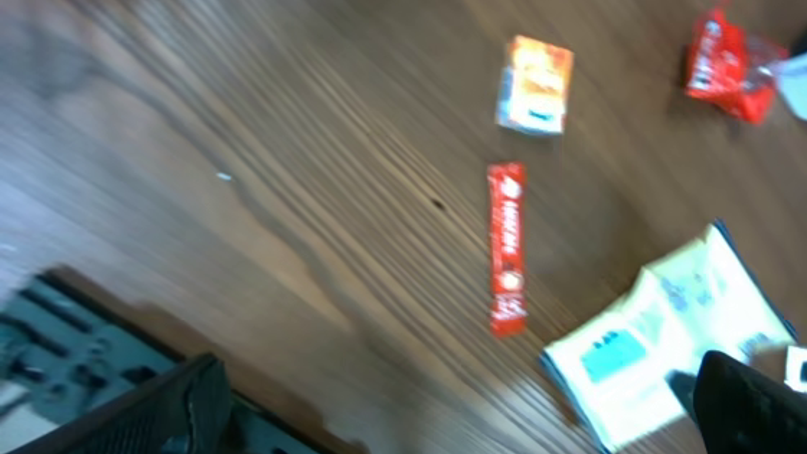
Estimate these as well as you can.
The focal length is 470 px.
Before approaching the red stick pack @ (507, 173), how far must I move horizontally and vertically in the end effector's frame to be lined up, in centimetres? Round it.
4 cm right, 8 cm down
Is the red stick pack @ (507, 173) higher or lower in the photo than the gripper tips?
higher
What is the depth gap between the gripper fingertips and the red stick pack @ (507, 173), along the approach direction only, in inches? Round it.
12 in
